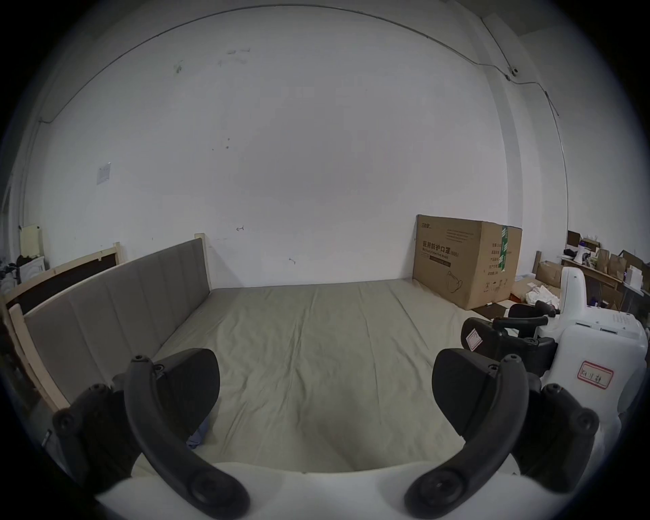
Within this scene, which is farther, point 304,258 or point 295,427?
point 304,258

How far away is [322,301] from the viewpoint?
1.037 meters

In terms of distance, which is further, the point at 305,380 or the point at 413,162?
the point at 413,162

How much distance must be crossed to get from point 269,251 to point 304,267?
0.254 meters

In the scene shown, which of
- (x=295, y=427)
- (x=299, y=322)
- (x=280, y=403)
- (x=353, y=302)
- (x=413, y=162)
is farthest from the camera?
(x=413, y=162)

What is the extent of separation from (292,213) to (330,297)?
57.1 centimetres

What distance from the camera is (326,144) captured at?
1106 millimetres

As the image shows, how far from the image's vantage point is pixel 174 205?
1030mm

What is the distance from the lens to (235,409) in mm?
365

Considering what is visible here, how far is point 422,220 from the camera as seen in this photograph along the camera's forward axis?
1296 mm

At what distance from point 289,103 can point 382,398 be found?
1590 millimetres

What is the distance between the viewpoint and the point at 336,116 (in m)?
1.062

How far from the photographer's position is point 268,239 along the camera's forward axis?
3.938ft

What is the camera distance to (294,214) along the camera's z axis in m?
1.189

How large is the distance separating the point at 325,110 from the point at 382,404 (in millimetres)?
1535

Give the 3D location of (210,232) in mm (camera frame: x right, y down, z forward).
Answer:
(-757, -186, 1123)

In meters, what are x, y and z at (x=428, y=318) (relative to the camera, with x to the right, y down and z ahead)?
(0.499, 0.279, 0.818)

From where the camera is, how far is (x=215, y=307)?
0.925 meters

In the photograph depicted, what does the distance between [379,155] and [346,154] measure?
239mm

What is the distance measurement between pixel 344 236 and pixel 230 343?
93.9 cm

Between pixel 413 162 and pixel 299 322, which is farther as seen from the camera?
pixel 413 162

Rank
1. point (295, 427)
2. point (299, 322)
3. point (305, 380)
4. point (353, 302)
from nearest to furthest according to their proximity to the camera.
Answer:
point (295, 427)
point (305, 380)
point (299, 322)
point (353, 302)

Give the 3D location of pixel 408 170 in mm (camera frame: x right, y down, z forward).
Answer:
(606, -662, 1222)
